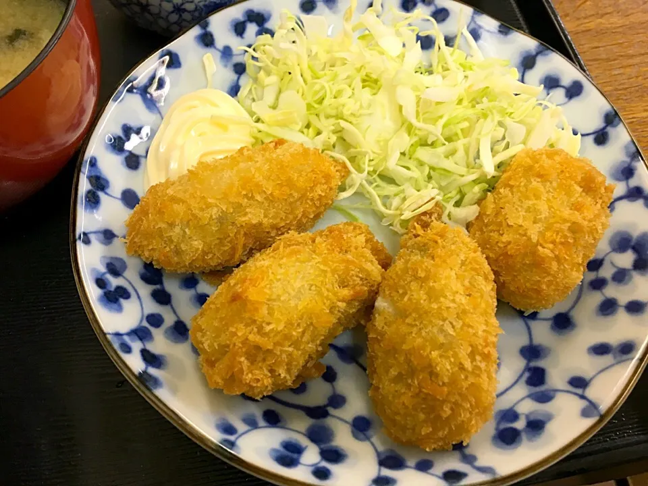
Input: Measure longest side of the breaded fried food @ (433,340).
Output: 7.8 centimetres
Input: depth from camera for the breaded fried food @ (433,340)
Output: 27.1 centimetres
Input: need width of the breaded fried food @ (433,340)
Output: 4.4 centimetres
